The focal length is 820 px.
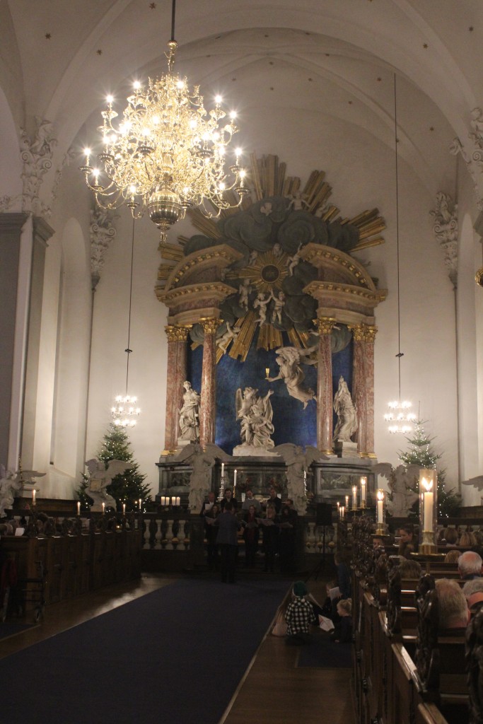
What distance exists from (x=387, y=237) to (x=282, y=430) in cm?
528

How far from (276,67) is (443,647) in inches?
717

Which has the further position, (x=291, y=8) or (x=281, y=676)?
(x=291, y=8)

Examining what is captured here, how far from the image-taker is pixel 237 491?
1794 centimetres

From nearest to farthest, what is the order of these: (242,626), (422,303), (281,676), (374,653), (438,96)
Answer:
(374,653), (281,676), (242,626), (438,96), (422,303)

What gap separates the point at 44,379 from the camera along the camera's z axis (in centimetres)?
1658

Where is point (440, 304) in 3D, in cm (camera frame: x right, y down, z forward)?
(466, -135, 1922)

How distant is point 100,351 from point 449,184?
9.27m

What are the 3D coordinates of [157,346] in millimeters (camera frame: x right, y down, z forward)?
(-2066, -391, 20109)

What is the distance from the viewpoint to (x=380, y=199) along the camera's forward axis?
19.8m

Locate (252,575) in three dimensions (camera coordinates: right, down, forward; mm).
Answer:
(183, 3459, 13242)

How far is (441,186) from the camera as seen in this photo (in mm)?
19172

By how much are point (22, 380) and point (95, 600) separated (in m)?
6.14

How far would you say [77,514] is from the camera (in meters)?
12.9

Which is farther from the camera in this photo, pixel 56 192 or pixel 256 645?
pixel 56 192

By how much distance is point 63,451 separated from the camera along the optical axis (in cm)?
1948

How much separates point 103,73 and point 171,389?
723cm

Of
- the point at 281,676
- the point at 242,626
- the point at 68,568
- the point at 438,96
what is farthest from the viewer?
the point at 438,96

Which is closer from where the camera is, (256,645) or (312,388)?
(256,645)

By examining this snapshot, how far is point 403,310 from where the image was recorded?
19344 mm

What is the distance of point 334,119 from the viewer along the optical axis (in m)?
20.1

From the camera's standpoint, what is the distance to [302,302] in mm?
19469

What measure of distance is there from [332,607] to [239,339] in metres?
11.8
